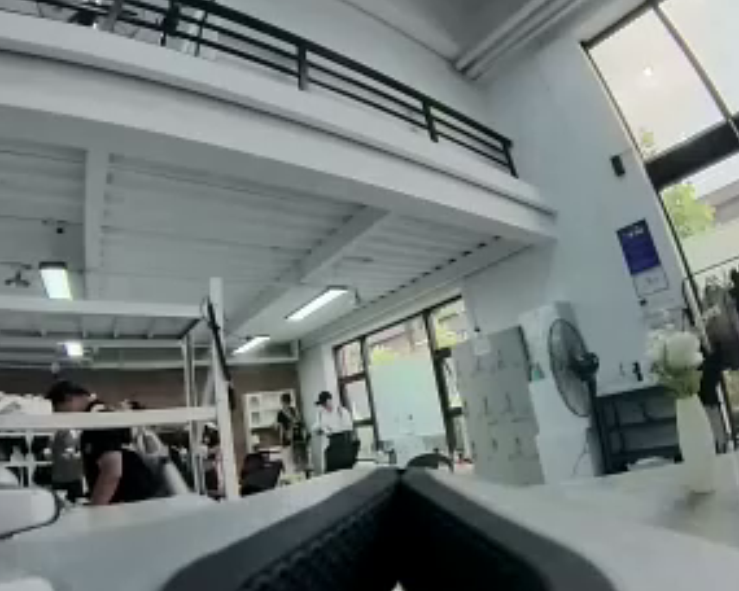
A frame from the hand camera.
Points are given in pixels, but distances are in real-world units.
pixel (105, 130) distance from pixel (203, 16)	1.44 meters
distance camera to pixel (105, 130)	1.56 meters
estimated depth of pixel (392, 281)	5.20 meters
pixel (553, 9) distance from viewpoint	3.40 meters
